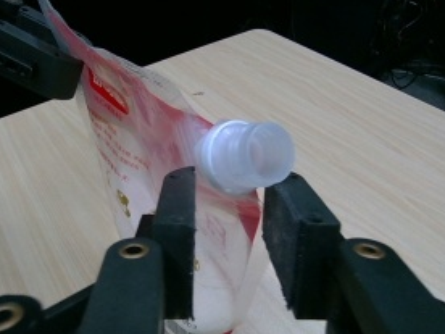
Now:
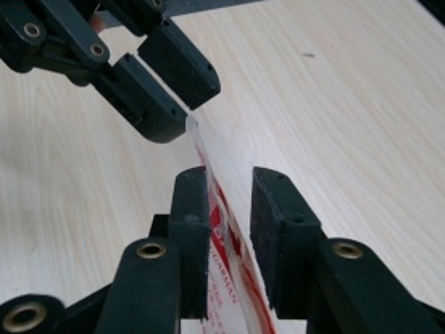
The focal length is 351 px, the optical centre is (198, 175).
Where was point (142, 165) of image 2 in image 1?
[48, 219]
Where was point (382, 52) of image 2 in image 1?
[263, 77]
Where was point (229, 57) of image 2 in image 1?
hidden
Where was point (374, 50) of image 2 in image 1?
[256, 77]
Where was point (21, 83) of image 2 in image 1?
out of view
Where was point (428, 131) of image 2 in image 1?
[318, 125]
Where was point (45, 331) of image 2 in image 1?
on the gripper
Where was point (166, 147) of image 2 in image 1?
[72, 198]
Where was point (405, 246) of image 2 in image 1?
hidden
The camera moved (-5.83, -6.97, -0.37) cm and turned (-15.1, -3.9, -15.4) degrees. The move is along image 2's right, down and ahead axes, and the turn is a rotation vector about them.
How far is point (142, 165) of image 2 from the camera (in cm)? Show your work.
Match in image 1: (48, 219)
Lens distortion: small
With the camera's turn undone = (48, 219) rotated by (15.1, 3.9, 15.4) degrees = (79, 89)
Disparity in y = 89 - 165 = -76 px
Pixels from centre = 89 - 175 = -86 px
Depth = (focal length × move down - pixels from centre × move ahead) / disparity = (351 × (-6.97) - (-86) × (-0.37)) / (-76) = (-2446.47 - 31.82) / (-76) = -2478.29 / (-76) = 32.6 cm
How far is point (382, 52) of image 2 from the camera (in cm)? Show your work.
Match in image 1: (263, 77)
Lens distortion: small
With the camera's turn undone = (263, 77) rotated by (15.1, 3.9, 15.4) degrees = (337, -7)
Disparity in y = -7 - 52 = -59 px
Pixels from centre = -7 - 175 = -182 px
Depth = (focal length × move down - pixels from centre × move ahead) / disparity = (351 × (-6.97) - (-182) × (-0.37)) / (-59) = (-2446.47 - 67.34) / (-59) = -2513.81 / (-59) = 42.6 cm
